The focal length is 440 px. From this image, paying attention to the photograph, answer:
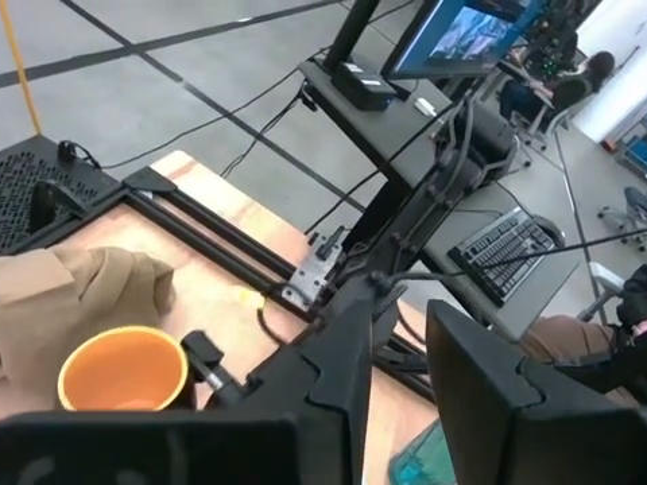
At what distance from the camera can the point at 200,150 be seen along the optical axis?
7.572 ft

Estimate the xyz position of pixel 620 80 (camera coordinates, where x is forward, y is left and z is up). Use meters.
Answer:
(4.323, -3.134, 1.716)

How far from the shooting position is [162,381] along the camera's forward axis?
38.7 cm

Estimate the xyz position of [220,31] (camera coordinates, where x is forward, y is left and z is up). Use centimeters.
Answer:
(333.9, 76.2, 157.8)

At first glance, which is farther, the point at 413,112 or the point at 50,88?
the point at 50,88

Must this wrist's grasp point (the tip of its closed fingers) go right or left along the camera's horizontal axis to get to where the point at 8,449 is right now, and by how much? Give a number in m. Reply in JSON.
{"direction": "left", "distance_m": 0.046}

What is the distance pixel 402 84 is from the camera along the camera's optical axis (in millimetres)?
1179

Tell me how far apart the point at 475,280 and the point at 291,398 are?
2.903 ft

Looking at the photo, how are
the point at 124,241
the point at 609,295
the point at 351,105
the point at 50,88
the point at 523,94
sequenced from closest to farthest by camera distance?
1. the point at 124,241
2. the point at 351,105
3. the point at 609,295
4. the point at 50,88
5. the point at 523,94

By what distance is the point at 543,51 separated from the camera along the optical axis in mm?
4140

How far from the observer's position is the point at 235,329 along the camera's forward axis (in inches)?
25.13

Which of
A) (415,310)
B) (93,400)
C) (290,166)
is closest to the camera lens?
(93,400)

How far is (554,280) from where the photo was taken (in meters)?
1.063

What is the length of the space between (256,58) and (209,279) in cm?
302.6

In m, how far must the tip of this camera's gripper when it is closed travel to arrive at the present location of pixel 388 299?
0.302

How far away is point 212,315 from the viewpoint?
636 mm

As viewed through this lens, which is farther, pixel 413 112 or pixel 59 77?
pixel 59 77

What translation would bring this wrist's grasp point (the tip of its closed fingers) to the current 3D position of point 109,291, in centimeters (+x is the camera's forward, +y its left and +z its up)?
(29.5, 20.8, -2.4)

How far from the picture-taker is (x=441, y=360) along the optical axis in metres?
0.089

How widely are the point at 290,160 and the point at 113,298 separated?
2287 mm

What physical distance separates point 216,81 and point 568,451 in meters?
3.063

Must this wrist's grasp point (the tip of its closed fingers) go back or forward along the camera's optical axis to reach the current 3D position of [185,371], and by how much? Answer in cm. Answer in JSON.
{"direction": "forward", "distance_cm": 25.2}

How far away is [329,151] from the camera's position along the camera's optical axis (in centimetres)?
290.4

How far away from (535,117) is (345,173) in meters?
2.560

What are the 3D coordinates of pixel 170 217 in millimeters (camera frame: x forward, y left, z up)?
(698, 235, 38)

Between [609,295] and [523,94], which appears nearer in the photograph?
[609,295]

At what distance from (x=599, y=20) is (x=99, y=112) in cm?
460.3
